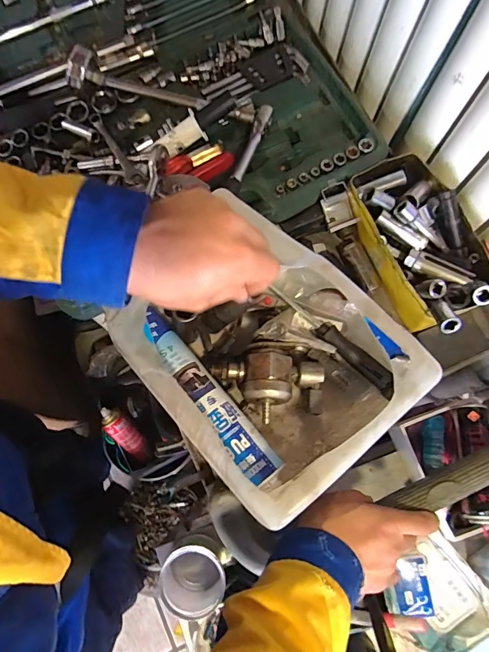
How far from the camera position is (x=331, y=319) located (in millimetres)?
443

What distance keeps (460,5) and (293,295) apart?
0.433 metres

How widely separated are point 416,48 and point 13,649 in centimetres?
80.4

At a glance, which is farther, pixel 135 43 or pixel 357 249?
pixel 135 43

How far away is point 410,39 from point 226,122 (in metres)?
0.282

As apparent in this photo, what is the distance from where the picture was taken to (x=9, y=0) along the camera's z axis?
65.8 cm

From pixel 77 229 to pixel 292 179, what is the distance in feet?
1.408

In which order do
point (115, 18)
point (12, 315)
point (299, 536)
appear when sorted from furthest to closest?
point (12, 315) > point (115, 18) > point (299, 536)

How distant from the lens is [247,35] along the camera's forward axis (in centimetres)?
73.6

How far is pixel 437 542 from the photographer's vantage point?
0.566 meters

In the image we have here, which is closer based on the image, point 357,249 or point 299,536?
point 299,536

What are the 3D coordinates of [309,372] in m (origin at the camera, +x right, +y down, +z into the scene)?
(0.064, 0.048, 0.420)

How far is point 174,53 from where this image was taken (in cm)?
72.0

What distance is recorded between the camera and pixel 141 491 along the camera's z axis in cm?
119.1

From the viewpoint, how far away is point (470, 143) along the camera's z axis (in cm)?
62.2

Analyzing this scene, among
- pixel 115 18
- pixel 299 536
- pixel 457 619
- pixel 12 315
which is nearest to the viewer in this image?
pixel 299 536

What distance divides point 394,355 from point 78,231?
264mm

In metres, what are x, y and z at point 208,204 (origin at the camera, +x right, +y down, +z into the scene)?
(-0.028, -0.089, 0.319)

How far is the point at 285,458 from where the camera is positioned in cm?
41.4

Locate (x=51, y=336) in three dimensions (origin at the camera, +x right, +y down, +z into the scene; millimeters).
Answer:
(-530, 32, 1120)

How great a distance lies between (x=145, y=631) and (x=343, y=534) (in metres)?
1.129

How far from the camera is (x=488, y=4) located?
1.735ft

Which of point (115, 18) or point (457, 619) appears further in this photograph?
point (115, 18)
